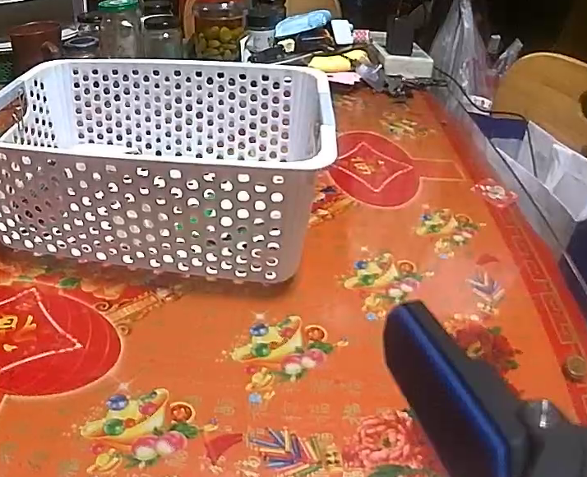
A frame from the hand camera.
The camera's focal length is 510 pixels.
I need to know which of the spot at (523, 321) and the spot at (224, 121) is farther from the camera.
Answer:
The spot at (224, 121)
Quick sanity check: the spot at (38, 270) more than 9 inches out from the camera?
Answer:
Yes
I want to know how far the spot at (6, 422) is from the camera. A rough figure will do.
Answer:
11 inches
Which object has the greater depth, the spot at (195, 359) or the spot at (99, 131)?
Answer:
The spot at (99, 131)
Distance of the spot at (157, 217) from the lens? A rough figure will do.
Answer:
14 inches
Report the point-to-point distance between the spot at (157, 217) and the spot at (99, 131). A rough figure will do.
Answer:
9 inches
